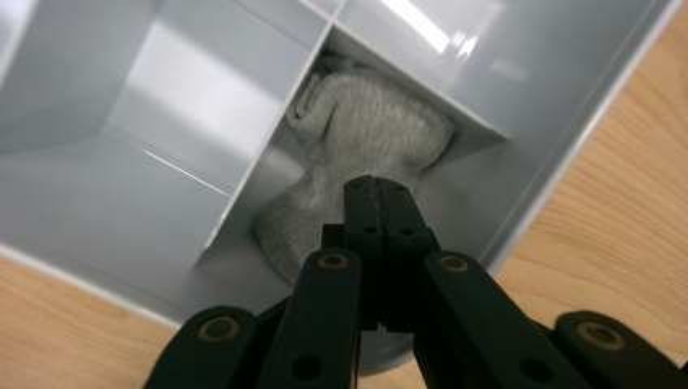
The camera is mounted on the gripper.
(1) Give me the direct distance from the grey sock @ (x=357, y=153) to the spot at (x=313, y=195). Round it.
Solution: around 3cm
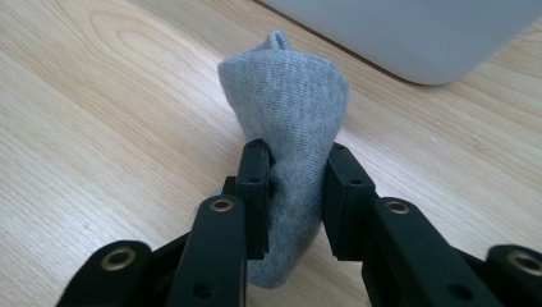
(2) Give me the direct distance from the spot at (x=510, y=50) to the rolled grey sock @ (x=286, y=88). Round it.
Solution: around 18cm
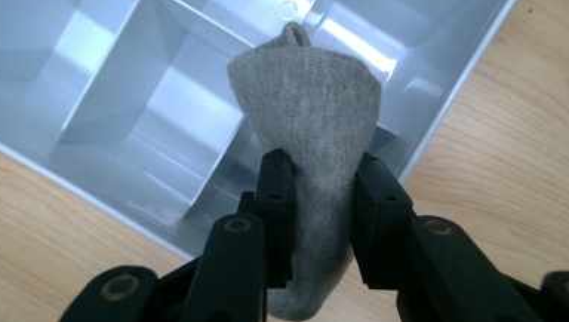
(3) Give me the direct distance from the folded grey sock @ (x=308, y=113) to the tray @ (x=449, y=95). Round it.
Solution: around 6cm
